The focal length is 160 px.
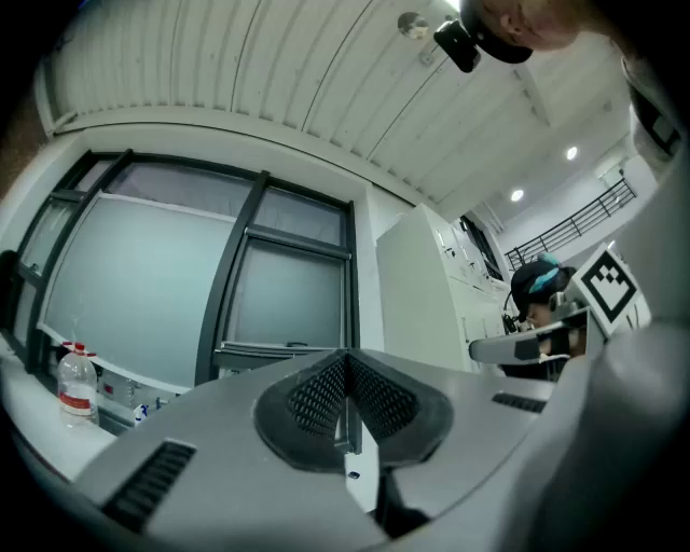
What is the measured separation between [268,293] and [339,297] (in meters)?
0.522

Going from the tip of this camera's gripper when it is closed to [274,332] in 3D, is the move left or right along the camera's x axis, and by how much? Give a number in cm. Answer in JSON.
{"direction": "left", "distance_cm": 45.2}

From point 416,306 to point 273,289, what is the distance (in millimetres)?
883

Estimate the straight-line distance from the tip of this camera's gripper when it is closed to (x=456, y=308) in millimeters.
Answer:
616

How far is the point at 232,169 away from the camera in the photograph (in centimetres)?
116.2

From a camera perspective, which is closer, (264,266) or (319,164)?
(264,266)

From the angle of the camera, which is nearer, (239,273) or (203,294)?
(203,294)

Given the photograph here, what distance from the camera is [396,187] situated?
171.2 centimetres

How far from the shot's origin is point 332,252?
1.274 m

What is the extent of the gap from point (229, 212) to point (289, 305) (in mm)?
864

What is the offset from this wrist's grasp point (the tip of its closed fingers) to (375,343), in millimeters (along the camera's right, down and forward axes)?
(174, 359, 808)

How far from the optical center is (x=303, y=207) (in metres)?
1.488

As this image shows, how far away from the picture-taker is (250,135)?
1011 mm

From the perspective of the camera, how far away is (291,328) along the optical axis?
39.56 inches

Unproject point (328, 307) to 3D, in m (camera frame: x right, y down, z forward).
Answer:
(-0.125, 0.249, 1.186)

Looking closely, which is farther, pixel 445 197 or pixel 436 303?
pixel 445 197

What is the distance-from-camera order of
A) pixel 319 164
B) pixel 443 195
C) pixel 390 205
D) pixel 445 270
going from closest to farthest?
1. pixel 445 270
2. pixel 319 164
3. pixel 390 205
4. pixel 443 195

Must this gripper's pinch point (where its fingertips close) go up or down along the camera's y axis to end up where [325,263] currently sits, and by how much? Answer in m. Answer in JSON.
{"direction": "up", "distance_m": 0.141}

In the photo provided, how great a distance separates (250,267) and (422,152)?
2.018 m

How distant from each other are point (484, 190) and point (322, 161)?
197.1 cm

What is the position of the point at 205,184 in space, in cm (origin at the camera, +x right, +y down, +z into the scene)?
(-120.0, -77.0, 103.6)

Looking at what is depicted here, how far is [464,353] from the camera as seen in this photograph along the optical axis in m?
0.480

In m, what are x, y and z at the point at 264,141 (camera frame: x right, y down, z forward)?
(-0.686, -1.133, 1.076)

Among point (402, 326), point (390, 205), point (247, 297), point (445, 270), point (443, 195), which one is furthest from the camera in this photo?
point (443, 195)

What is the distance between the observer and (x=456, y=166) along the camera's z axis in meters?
1.537

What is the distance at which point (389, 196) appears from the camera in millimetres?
1663

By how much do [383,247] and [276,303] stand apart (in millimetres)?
793
